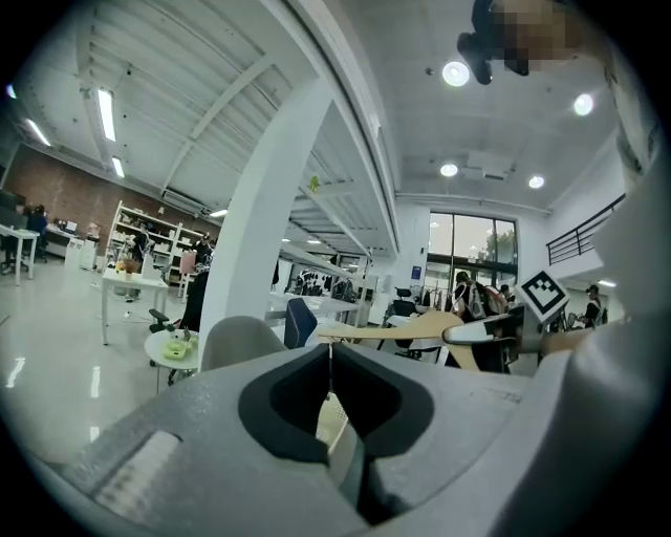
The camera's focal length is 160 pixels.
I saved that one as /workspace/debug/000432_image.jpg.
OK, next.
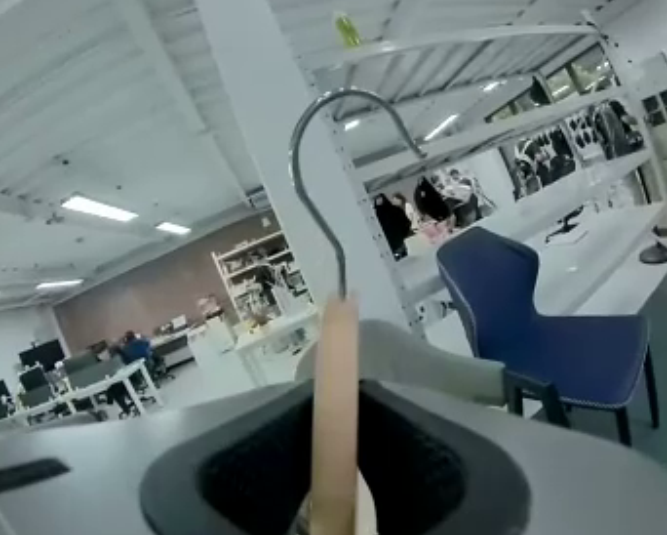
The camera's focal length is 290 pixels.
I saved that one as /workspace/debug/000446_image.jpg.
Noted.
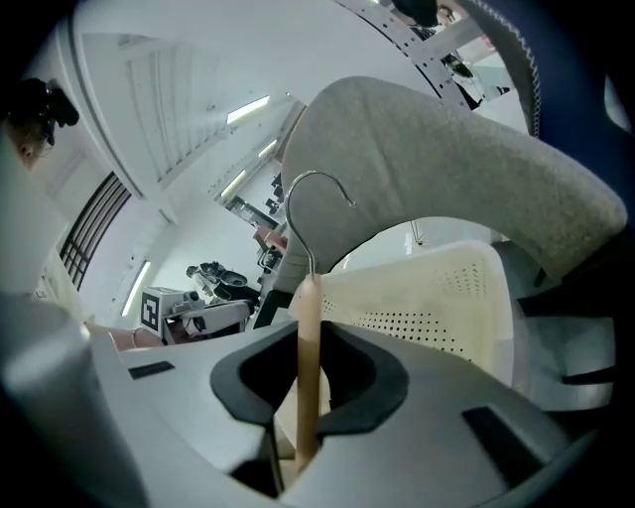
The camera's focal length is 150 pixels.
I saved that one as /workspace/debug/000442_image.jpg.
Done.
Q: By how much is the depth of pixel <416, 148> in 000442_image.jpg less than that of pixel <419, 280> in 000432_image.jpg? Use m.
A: 4.77
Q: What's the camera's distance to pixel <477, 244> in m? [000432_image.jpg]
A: 4.47
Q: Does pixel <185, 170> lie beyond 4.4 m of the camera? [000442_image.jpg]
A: no
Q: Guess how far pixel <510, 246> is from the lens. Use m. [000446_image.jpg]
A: 0.90
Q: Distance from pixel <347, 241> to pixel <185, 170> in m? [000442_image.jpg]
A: 3.07
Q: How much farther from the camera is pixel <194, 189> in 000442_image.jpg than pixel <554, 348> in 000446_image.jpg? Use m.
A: 2.13
